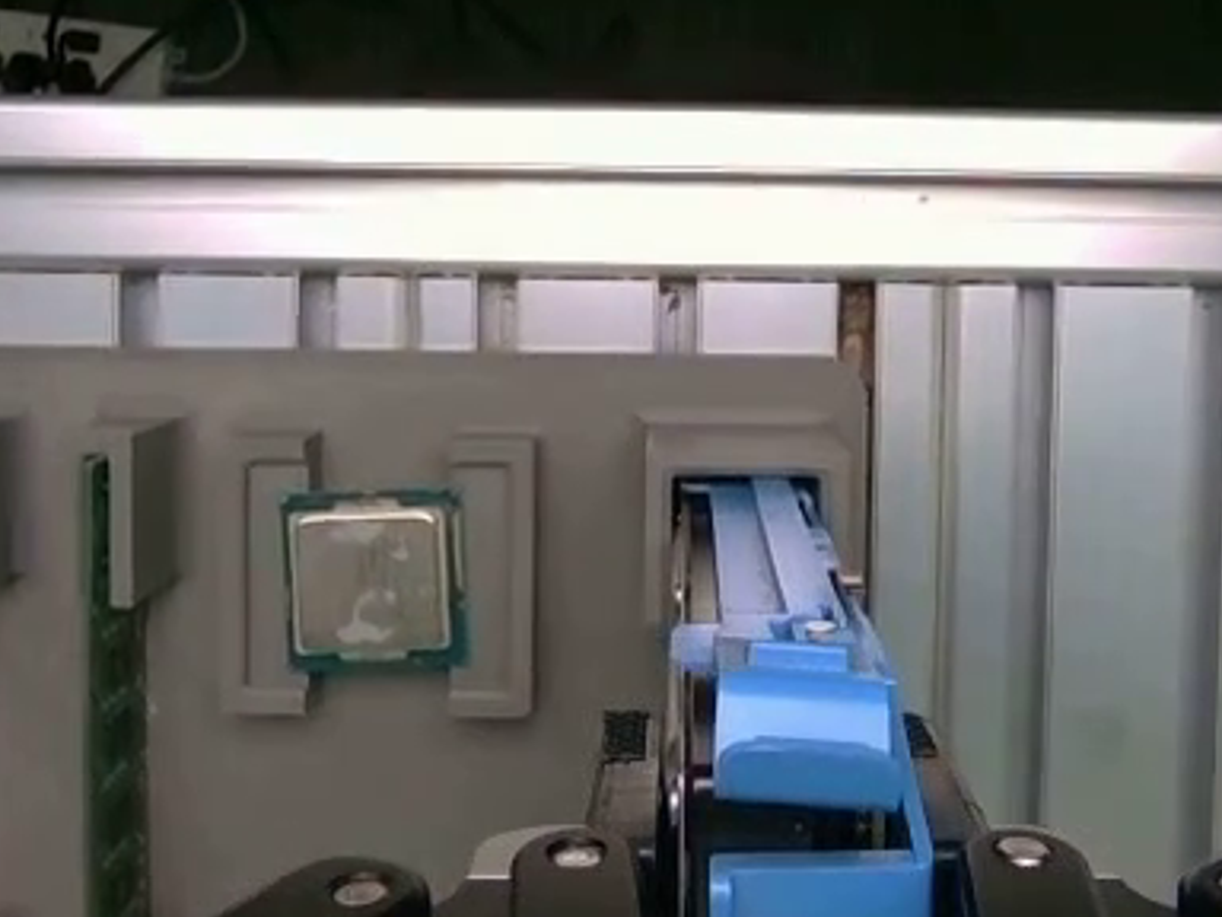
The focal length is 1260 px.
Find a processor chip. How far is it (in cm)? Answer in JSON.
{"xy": [370, 552], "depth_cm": 26.0}
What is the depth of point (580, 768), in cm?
27.3
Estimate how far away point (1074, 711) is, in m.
0.29
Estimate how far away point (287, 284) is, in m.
0.28
